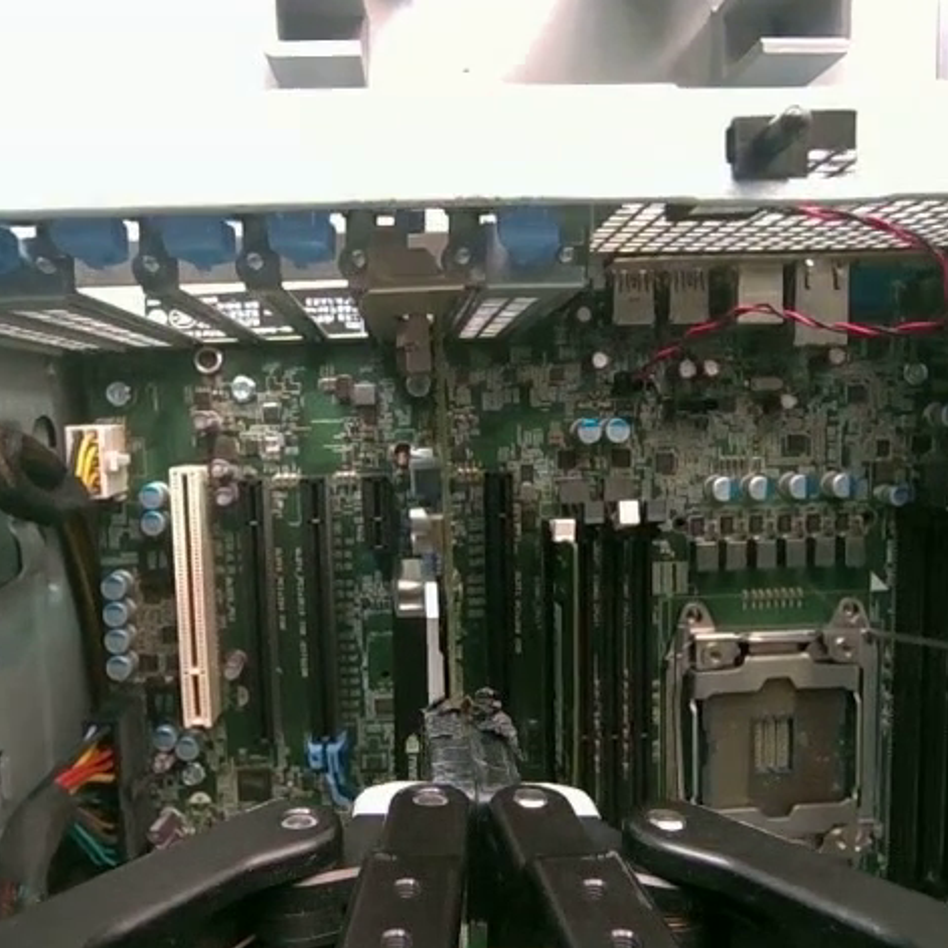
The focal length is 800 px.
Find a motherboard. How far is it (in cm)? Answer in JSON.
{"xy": [574, 532], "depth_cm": 25.8}
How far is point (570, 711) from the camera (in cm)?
27.2
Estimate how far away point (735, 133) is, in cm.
11.5
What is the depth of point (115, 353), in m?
0.26
